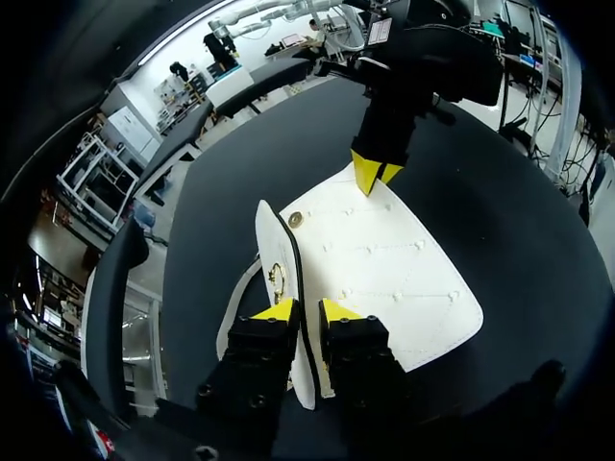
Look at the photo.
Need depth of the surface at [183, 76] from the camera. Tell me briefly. The surface at [183, 76] sits about 118.8 inches away.
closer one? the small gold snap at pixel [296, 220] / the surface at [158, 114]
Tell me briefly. The small gold snap at pixel [296, 220] sits closer.
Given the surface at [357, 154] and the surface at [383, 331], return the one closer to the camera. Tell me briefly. The surface at [383, 331] is closest.
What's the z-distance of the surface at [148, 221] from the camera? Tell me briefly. About 98.1 inches.
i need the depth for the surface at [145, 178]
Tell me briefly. The depth is 43.0 inches.
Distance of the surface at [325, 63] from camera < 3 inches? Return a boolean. False
